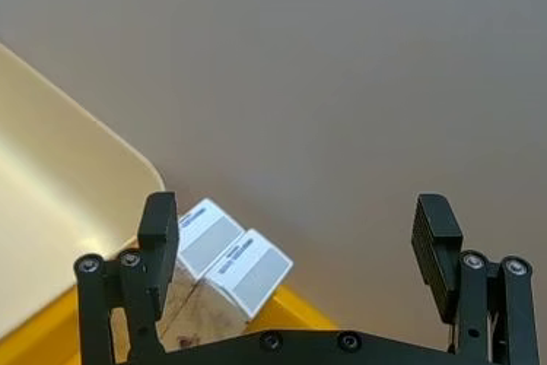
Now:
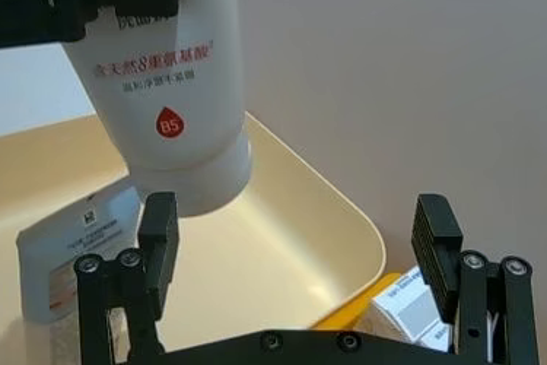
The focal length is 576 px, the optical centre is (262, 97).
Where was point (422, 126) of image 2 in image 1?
[207, 59]
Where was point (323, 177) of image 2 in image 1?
[97, 121]
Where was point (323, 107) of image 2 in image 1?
[98, 42]
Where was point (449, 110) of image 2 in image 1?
[236, 42]
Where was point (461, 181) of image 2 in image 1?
[245, 116]
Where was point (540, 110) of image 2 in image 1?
[323, 39]
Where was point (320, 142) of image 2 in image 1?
[94, 81]
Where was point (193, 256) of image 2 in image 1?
out of view
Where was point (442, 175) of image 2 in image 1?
[226, 111]
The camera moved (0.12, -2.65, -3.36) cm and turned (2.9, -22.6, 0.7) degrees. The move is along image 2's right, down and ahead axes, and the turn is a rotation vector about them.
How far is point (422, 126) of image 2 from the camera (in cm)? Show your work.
Match in image 1: (207, 59)
Lens distortion: small
With the camera's turn undone = (207, 59) rotated by (-2.9, 22.6, -0.7) degrees = (439, 87)
Parallax in y = 87 - 126 = -39 px
Pixels from centre = 87 - 97 = -10 px
Depth = (focal length * move down - pixels from centre * move ahead) / parallax = (576 * (-2.65) - (-10) * (-3.36)) / (-39) = (-1526.4 - 33.6) / (-39) = -1560 / (-39) = 40.0 cm
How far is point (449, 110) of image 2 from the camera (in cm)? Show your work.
Match in image 1: (236, 42)
Lens distortion: small
With the camera's turn undone = (236, 42) rotated by (-2.9, 22.6, -0.7) degrees = (471, 68)
Parallax in y = 68 - 110 = -42 px
Pixels from centre = 68 - 97 = -29 px
Depth = (focal length * move down - pixels from centre * move ahead) / parallax = (576 * (-2.65) - (-29) * (-3.36)) / (-42) = (-1526.4 - 97.44) / (-42) = -1623.84 / (-42) = 38.7 cm
